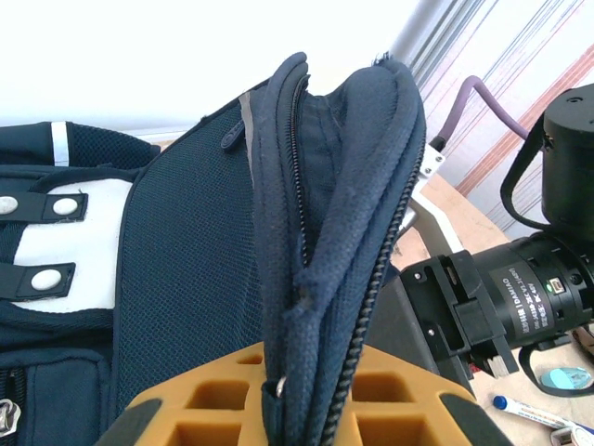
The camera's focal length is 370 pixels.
| the backpack at (186, 269) depth (from camera) (centimetres) | 17.9 |
| estimated depth of the spot at (345, 280) (centimetres) | 6.3 |
| the spot at (122, 354) camera distance (centimetres) | 17.3 |
| the spot at (426, 382) distance to camera (centimetres) | 6.7 |
| the spot at (261, 362) observed depth (centimetres) | 7.9 |
